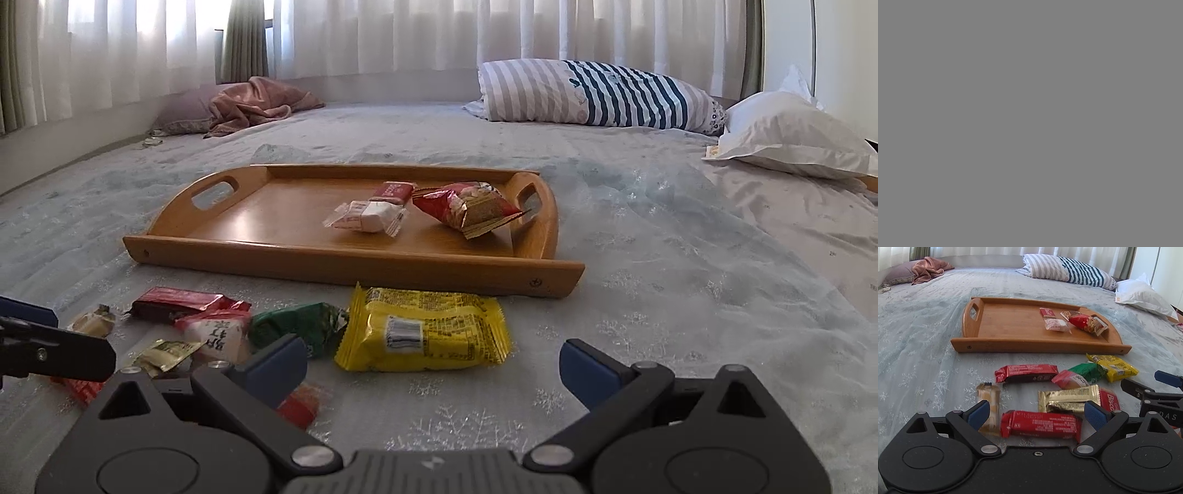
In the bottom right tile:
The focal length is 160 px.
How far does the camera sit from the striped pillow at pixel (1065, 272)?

108.2 centimeters

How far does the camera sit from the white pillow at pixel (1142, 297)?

80.8 centimeters

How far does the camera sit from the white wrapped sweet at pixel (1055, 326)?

33.2 centimeters

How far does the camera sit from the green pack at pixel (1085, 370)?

22.6 centimeters

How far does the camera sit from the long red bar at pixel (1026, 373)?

21.3 centimeters

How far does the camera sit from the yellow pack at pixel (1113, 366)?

25.1 centimeters

